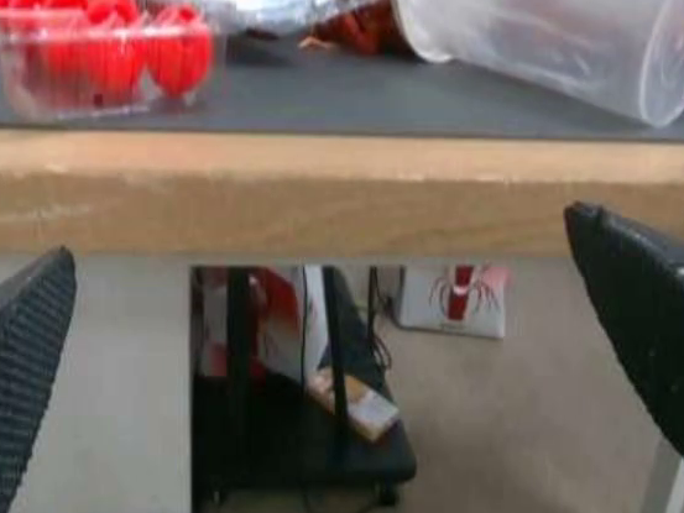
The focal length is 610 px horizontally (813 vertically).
If I'm looking through this camera, how far away is pixel (x=518, y=197)? No need to be exact. Tell me briefly. -> Close to 199 millimeters.
200 millimeters: is pixel (x=266, y=62) farther than that from the camera? Return a boolean. -> true
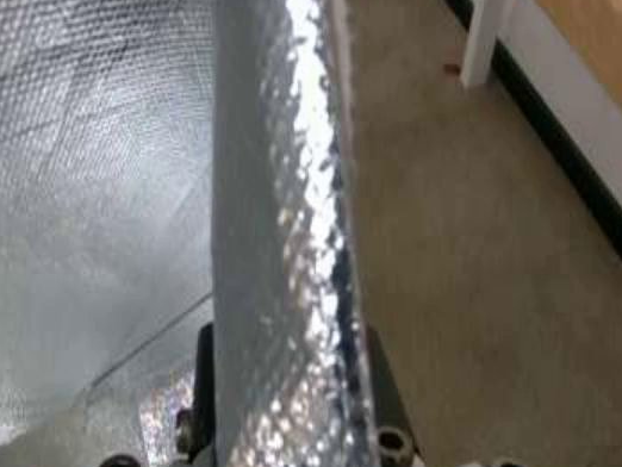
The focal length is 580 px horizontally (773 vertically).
If I'm looking through this camera, how far away is pixel (x=570, y=213)? No need to be exact. Tell me briefly. -> Close to 1167 millimeters.
2000 millimeters: is pixel (x=456, y=312) farther than that from the camera? Return a boolean. -> false
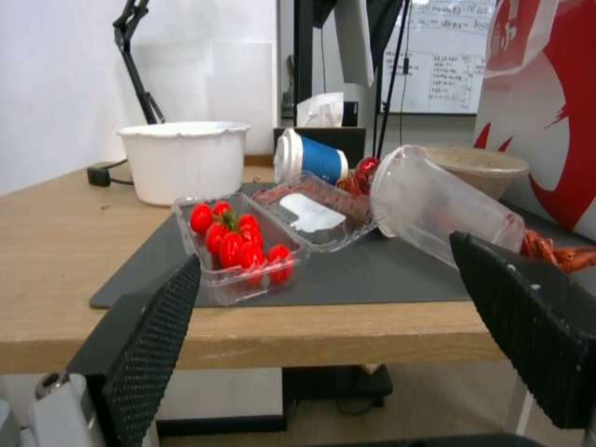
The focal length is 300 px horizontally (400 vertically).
If I'm looking through this camera, how far away is pixel (x=540, y=30)? No need to be exact. Tell me briefly. -> Close to 420 millimeters.
900 millimeters: is pixel (x=287, y=220) farther than that from the camera? Return a boolean. -> false
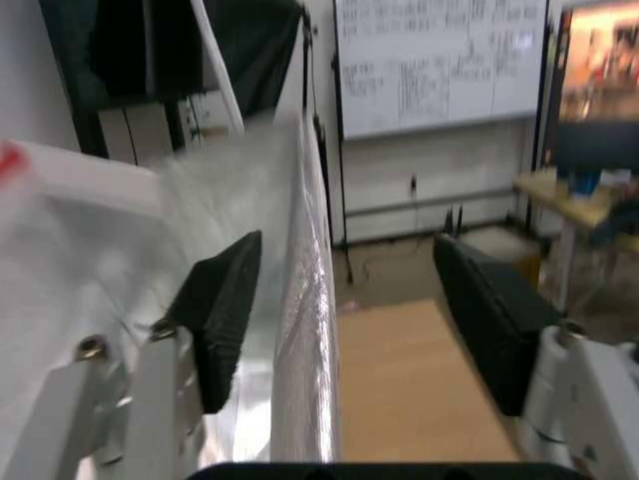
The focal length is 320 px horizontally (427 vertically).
If I'm looking through this camera, how far away is pixel (x=342, y=71)? No need to be exact. Tell me briefly. -> Close to 2291 millimeters.
5000 millimeters: is pixel (x=474, y=91) farther than that from the camera? Return a boolean. -> false
